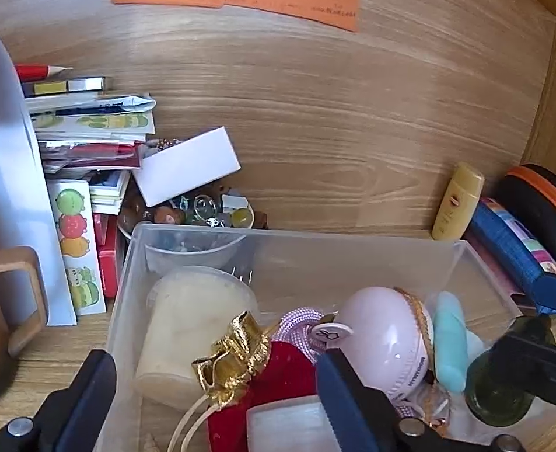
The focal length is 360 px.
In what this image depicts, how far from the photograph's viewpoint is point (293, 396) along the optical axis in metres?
0.16

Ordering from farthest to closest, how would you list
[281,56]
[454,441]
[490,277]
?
[281,56] > [490,277] > [454,441]

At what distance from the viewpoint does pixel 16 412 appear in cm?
15.0

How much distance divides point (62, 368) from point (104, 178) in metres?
0.13

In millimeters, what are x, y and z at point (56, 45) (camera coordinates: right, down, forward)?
(-166, -151, 219)

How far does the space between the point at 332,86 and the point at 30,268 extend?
0.29 metres

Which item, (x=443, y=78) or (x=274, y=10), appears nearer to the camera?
(x=274, y=10)

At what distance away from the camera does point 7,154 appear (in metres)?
0.14

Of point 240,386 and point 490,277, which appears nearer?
point 240,386

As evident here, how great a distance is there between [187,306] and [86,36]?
0.22 m

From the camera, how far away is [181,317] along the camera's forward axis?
0.17m

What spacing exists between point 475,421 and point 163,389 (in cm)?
16.1

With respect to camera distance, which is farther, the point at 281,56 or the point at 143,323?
the point at 281,56

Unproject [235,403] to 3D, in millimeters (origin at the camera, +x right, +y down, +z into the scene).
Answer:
(-17, 77, 143)

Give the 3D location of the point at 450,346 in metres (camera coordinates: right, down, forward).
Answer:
(0.085, 0.054, 0.151)

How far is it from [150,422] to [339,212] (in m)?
0.29

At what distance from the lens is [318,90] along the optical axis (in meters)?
0.31

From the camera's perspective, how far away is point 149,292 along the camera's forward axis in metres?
0.20

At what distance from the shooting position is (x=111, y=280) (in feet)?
0.74

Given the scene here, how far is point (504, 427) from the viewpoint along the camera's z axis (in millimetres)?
130

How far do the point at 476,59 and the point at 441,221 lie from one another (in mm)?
201

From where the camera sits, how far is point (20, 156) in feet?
0.47

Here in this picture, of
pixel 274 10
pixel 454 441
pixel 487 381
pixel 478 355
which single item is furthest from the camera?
pixel 274 10
